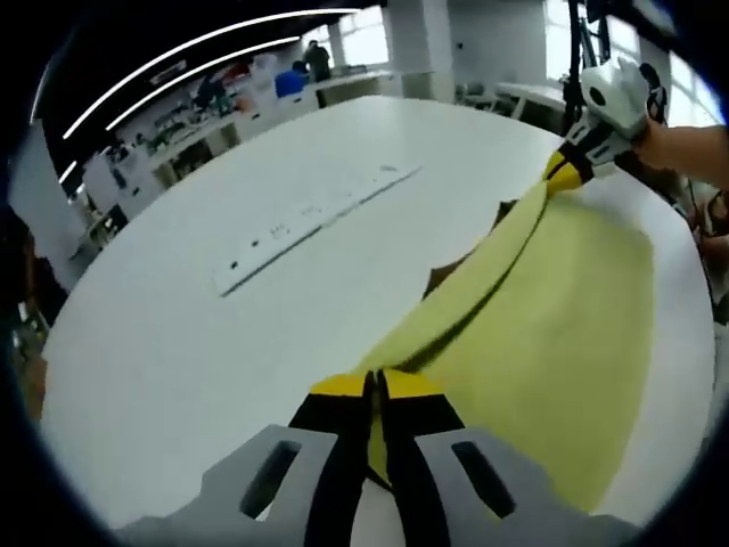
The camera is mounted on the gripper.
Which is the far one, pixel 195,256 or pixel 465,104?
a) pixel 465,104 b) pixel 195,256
a
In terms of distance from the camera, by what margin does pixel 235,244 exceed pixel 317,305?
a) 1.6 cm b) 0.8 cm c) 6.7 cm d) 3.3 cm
c
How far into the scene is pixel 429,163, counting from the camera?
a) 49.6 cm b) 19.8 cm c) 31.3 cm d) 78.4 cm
c
